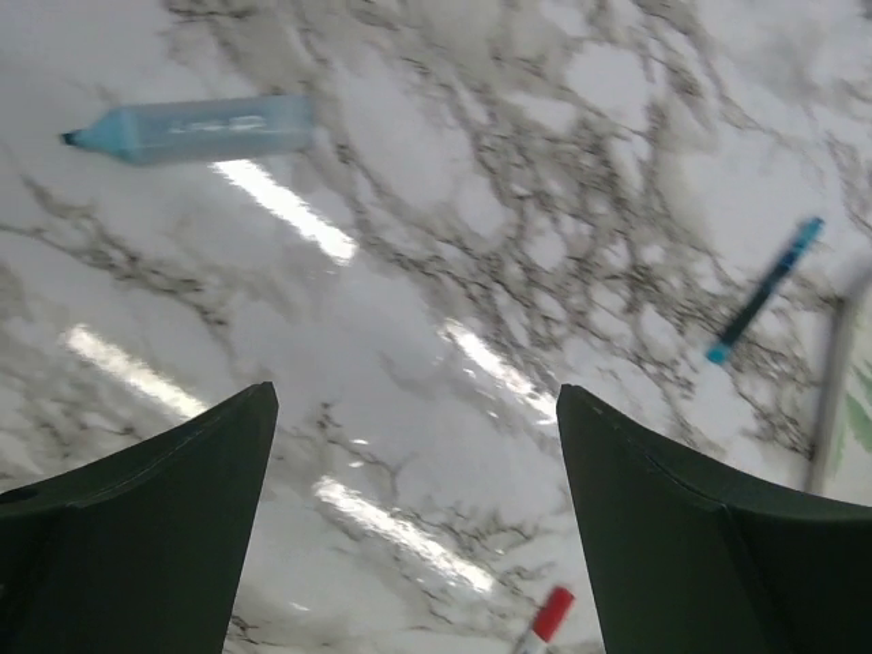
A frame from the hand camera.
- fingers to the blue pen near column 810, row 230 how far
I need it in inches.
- approximately 12.5 in
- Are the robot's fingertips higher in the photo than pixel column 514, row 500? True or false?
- true
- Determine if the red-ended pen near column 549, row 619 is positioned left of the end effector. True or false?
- false
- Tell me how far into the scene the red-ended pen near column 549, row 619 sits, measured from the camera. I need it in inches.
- approximately 12.6 in
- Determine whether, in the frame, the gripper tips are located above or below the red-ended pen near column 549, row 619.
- above
